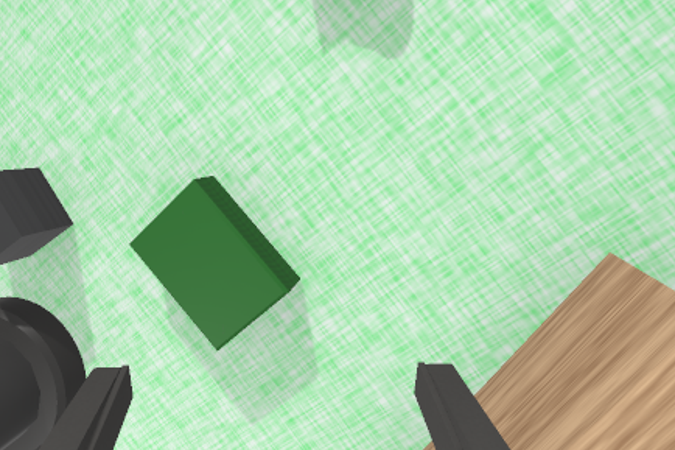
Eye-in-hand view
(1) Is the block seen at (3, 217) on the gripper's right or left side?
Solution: left
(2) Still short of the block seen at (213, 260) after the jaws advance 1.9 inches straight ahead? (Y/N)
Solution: Y
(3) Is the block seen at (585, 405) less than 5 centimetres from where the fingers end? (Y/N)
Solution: N
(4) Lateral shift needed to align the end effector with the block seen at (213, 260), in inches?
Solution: left: 1.1
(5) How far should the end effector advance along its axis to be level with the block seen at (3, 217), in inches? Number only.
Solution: 4.8
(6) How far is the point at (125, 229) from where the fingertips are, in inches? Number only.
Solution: 6.4
